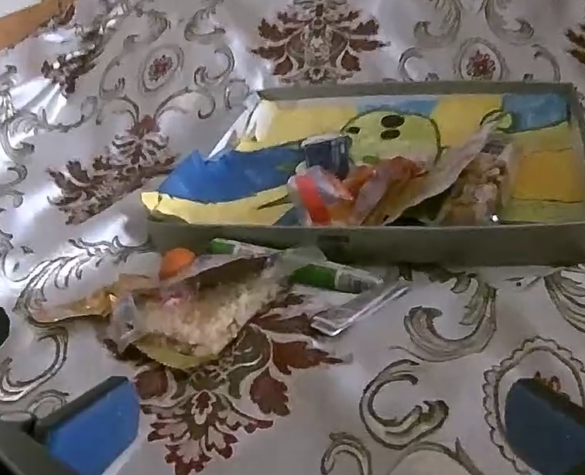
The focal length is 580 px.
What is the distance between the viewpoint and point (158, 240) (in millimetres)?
475

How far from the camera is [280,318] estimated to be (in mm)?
357

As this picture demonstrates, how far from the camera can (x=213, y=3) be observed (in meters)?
0.75

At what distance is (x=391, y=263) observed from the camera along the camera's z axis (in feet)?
1.33

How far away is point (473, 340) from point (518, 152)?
24.7 centimetres

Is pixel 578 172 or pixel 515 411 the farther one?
pixel 578 172

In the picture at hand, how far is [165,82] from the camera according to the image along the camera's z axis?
2.216 feet

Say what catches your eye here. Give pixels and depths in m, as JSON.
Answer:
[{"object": "patterned bedspread", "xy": [470, 404], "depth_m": 0.272}, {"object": "grey tray", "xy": [376, 241], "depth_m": 0.396}]

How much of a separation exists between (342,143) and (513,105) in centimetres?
17.9

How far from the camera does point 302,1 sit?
71.3 cm

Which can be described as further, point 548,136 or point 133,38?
point 133,38

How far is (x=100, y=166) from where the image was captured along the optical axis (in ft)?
2.03

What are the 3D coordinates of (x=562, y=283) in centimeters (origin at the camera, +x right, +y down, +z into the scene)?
(15.8, 2.7, 30.9)

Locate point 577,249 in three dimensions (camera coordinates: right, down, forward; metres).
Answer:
(0.188, 0.008, 0.347)

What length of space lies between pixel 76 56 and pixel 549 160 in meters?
0.66

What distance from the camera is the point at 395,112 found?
58.7 cm

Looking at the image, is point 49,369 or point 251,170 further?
point 251,170

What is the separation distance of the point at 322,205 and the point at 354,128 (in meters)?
0.18
